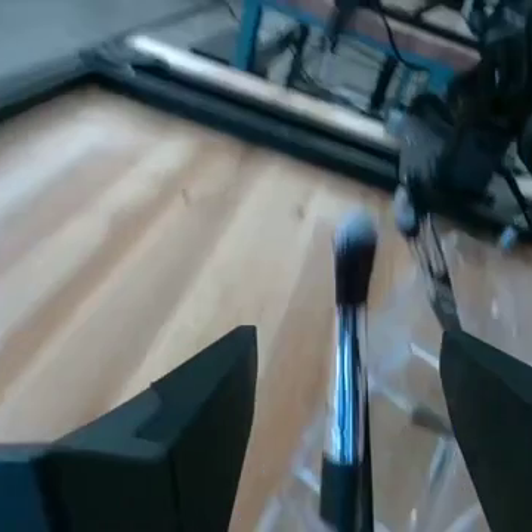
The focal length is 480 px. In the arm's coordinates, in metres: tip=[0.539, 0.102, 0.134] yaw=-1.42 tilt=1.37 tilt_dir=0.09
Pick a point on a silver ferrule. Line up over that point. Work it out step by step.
Silver ferrule: at (346, 429)
Going straight down, the gripper lands: below the image
Gap right in the image: about 0.011 m
Gap up in the image: about 0.012 m
Image right, in the arm's axes = (cos(yaw), sin(yaw)) = (cos(-1.42), sin(-1.42)) = (0.150, -0.989)
Image up, in the arm's axes = (-sin(yaw), cos(yaw)) = (0.989, 0.150)
Move = gap right * image right + gap up * image up = 0.011 * (0.150, -0.989) + 0.012 * (0.989, 0.150) = (0.014, -0.009) m
New position = tip + move = (0.539, 0.102) + (0.014, -0.009) = (0.553, 0.093) m
Length of the move = sqrt(0.014^2 + (-0.009)^2) = 0.017 m
Lined up before moving (within 0.02 m)? 0.017 < 0.02, so yes
